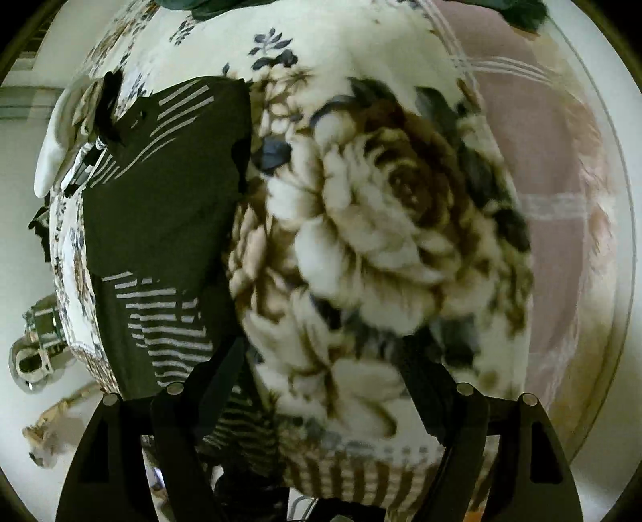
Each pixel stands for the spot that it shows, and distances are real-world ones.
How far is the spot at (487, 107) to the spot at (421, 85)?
2.6 inches
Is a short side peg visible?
No
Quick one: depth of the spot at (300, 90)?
8.4 inches
